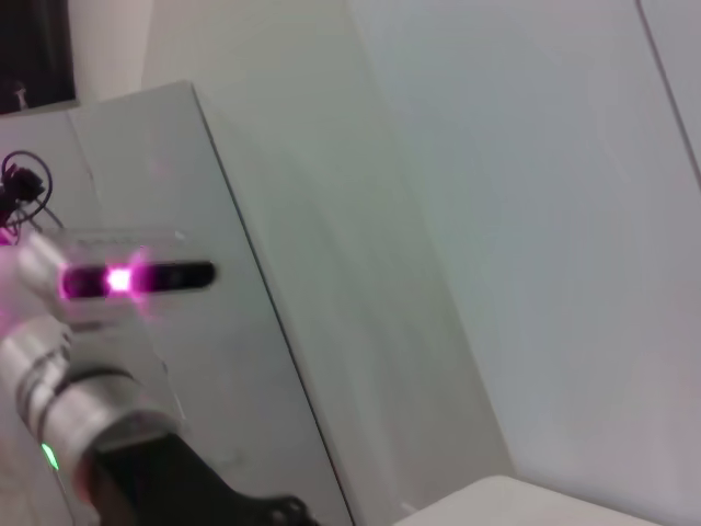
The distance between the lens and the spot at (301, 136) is 133.0cm.
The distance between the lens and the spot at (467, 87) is 65.4cm.
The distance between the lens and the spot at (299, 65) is 123.5cm.
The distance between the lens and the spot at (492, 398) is 80.3cm.
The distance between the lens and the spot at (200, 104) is 178.9cm.
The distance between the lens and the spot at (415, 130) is 75.9cm.
